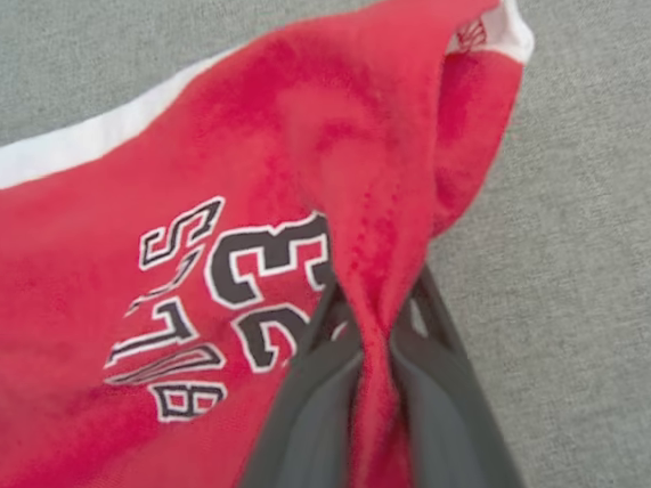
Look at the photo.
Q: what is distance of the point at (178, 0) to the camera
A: ~235 millimeters
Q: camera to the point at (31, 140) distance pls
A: ~224 millimeters
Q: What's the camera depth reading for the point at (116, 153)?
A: ~214 millimeters
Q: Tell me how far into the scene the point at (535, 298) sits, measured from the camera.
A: ~173 millimeters
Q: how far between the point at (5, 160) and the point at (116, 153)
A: ~48 millimeters
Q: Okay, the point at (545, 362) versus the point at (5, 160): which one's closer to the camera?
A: the point at (545, 362)
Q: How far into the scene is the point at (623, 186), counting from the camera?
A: ~180 millimeters
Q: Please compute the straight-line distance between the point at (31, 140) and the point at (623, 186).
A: ~219 millimeters
